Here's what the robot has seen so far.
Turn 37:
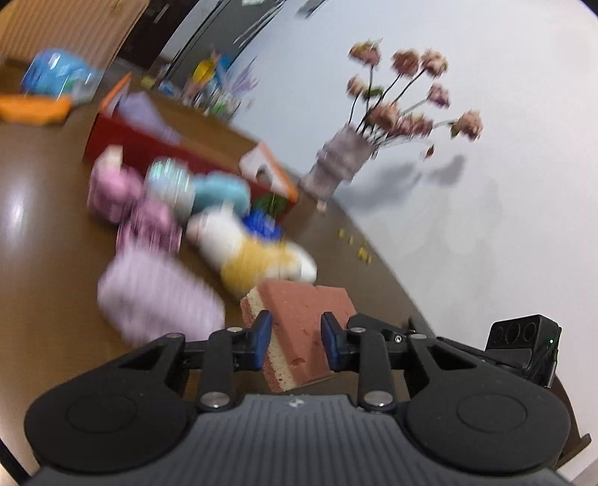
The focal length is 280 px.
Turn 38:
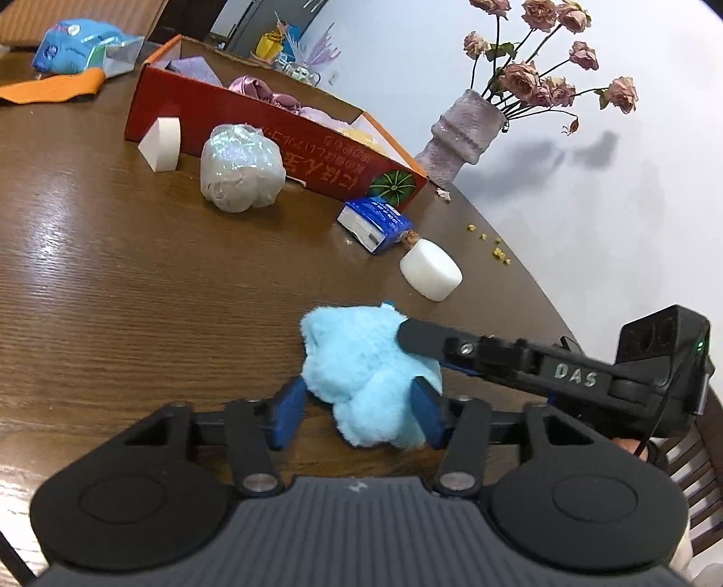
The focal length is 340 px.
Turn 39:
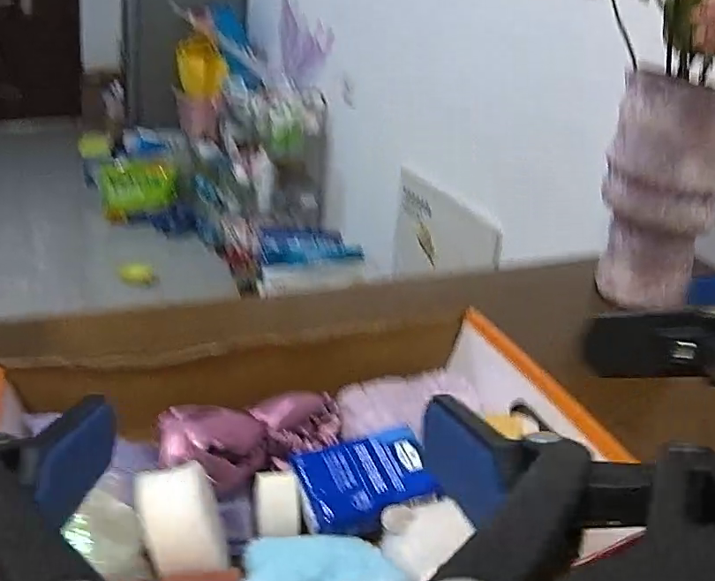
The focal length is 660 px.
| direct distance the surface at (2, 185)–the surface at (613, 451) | 332.7 centimeters. |
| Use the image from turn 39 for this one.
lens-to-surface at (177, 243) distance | 251.8 centimeters. |
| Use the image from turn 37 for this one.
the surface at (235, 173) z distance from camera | 35.4 centimeters. |
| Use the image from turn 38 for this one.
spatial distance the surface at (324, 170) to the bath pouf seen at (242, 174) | 12.5 centimeters. |
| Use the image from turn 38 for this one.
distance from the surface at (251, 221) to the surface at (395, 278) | 14.2 centimeters. |
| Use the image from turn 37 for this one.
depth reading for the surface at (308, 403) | 6.0 centimeters. |
